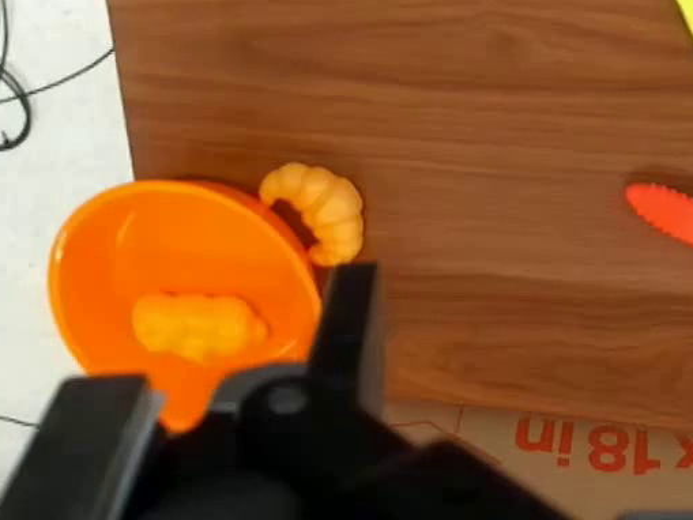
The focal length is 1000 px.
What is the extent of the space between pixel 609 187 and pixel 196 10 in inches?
9.26

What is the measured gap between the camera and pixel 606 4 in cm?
46.3

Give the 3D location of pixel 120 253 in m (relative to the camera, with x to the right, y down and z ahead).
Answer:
(-0.129, -0.005, 0.606)

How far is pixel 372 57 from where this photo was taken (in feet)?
1.69

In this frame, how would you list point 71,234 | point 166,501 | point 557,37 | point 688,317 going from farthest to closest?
point 71,234
point 688,317
point 557,37
point 166,501

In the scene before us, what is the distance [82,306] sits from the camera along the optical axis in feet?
1.98

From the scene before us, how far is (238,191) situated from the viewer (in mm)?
579

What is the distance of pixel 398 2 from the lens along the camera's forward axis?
0.50 m

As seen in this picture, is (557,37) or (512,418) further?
(512,418)

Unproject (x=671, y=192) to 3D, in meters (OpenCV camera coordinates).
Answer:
(0.166, -0.034, 0.492)

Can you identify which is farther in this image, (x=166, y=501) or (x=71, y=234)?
(x=71, y=234)

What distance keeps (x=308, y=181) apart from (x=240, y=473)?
0.43 m

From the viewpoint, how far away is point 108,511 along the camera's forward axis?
99 millimetres

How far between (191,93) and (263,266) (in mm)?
108

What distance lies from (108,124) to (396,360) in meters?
0.95

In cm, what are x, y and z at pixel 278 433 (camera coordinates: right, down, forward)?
(-0.7, 1.9, 11.2)

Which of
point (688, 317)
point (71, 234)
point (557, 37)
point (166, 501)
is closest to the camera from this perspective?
point (166, 501)

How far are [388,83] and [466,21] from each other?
5.5 centimetres

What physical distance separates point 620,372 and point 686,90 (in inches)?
6.68

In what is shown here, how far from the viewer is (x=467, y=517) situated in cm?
9.0

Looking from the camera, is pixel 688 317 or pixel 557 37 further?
pixel 688 317

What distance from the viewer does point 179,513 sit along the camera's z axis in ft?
0.35

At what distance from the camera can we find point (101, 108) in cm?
143.6
